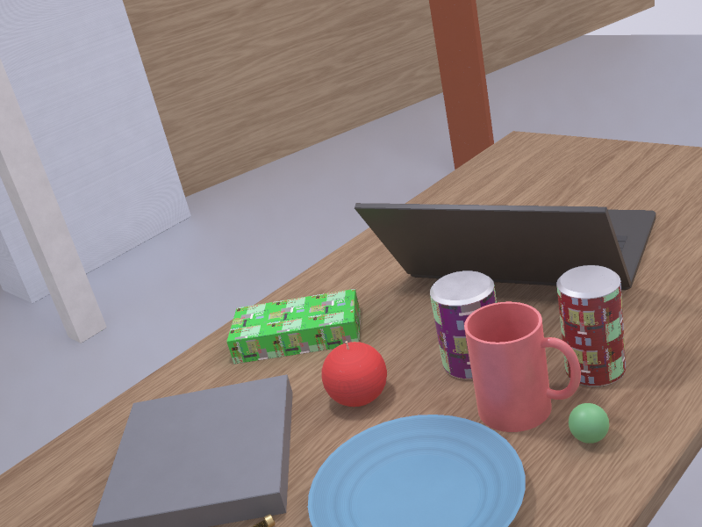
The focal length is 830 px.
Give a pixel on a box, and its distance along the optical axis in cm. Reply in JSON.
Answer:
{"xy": [294, 326], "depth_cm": 108.8}

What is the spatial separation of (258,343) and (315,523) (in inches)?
13.50

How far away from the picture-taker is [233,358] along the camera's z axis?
1.102 metres

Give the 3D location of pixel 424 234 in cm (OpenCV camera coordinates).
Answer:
(9.5, -3.8, 107.9)

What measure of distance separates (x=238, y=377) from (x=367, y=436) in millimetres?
251

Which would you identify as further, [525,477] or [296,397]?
[296,397]

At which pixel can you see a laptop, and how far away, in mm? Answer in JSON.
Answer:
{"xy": [511, 239], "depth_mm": 1029}

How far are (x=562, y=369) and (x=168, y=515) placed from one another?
0.464 m

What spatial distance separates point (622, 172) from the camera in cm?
139.2

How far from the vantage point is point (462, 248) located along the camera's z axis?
108.9 cm

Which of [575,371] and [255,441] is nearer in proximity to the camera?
[575,371]

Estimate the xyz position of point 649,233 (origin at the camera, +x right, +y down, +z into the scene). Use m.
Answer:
(0.426, -0.043, 1.181)

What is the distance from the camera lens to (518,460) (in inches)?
31.87

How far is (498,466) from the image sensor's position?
0.817m

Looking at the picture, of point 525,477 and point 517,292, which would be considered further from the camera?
point 517,292

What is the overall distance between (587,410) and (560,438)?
49 millimetres

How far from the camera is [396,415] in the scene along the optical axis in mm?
943

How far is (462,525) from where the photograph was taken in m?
0.772

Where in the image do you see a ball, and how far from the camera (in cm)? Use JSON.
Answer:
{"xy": [589, 422], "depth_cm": 81.8}

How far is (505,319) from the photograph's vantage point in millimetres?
901
